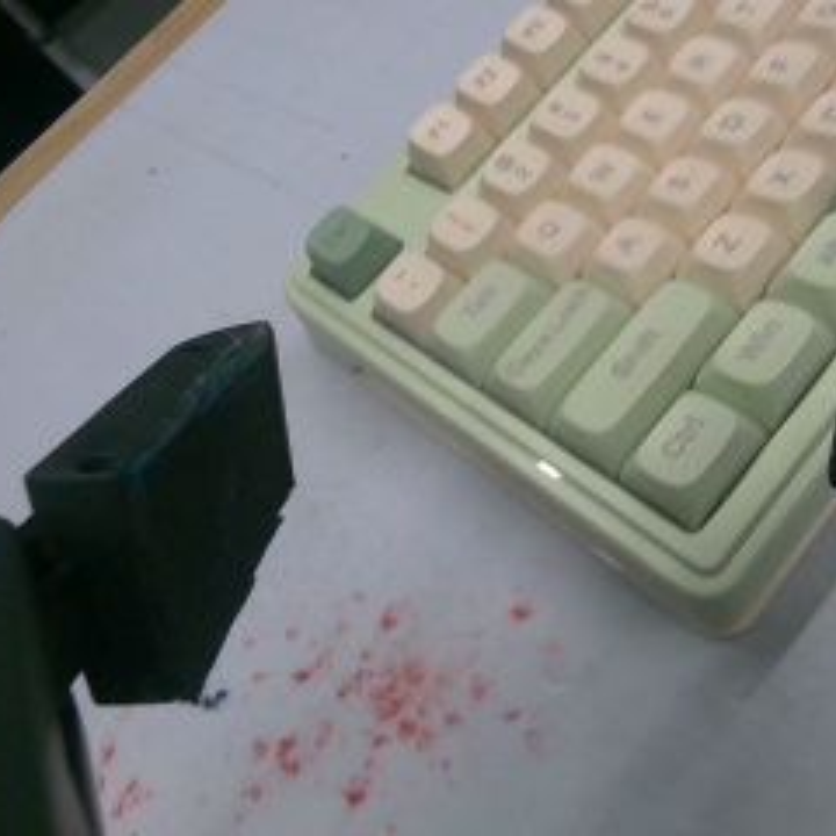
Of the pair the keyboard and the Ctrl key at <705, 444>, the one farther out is the keyboard.
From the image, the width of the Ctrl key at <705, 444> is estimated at 1.7 cm.
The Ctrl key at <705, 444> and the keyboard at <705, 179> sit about 6.3 cm from each other.
